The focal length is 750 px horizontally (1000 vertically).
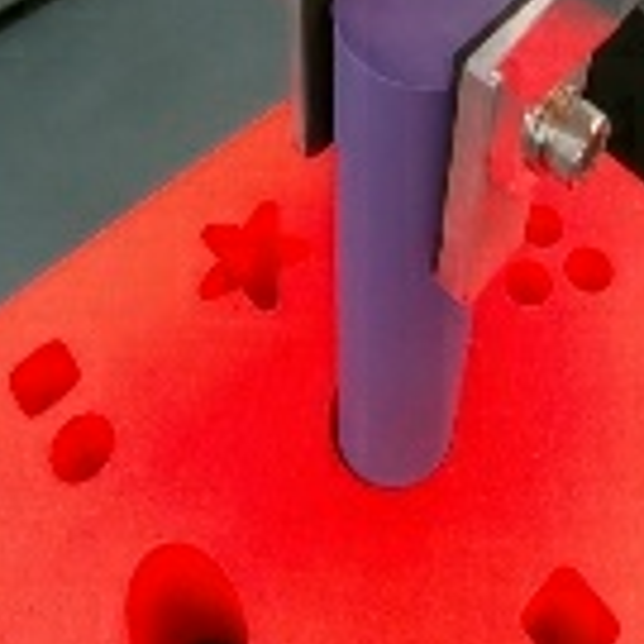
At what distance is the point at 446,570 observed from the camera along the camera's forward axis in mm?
183

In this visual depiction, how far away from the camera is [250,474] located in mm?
202

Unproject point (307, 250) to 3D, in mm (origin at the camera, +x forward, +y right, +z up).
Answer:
(243, -4, 17)

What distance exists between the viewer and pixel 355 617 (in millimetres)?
180

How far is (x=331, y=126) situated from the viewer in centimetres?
14.6

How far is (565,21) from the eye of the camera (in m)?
0.106

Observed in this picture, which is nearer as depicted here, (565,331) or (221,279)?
(565,331)

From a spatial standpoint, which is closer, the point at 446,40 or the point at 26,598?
the point at 446,40

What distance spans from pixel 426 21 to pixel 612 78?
196 millimetres

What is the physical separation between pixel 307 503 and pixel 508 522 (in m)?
0.052

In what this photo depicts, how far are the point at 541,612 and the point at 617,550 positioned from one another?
22 millimetres

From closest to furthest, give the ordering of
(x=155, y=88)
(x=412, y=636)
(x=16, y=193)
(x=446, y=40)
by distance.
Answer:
(x=446, y=40) → (x=412, y=636) → (x=16, y=193) → (x=155, y=88)

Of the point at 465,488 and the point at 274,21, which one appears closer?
the point at 465,488

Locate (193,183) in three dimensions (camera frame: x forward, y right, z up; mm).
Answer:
(259, -44, 36)

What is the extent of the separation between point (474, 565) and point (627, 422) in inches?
2.12

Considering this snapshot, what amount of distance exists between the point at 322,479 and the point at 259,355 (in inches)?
1.47

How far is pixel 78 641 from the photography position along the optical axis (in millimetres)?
183

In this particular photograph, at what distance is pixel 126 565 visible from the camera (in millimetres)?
192

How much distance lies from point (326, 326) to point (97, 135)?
18.9cm

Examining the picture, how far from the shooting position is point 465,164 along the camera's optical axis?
0.117 m

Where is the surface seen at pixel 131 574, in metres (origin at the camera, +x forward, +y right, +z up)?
(0.190, -0.048, -0.048)

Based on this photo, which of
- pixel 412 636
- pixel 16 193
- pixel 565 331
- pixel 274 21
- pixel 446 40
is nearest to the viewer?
pixel 446 40

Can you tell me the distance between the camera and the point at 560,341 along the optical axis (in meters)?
0.214
